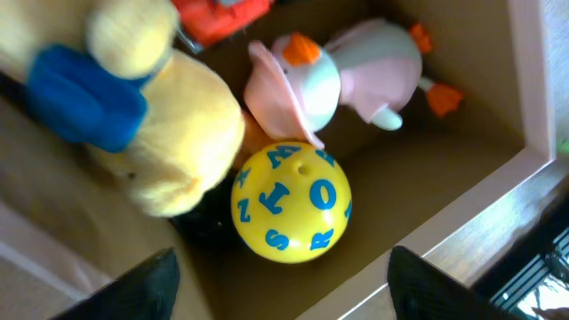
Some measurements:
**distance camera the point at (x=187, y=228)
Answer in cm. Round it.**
18 cm.

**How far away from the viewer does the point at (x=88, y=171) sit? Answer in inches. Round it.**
5 in.

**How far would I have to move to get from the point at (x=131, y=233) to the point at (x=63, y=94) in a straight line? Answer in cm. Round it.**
6 cm.

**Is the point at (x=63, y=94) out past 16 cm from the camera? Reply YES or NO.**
NO.

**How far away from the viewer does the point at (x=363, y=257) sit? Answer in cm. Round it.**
15 cm.

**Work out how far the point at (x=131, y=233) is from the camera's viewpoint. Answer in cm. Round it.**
13 cm.

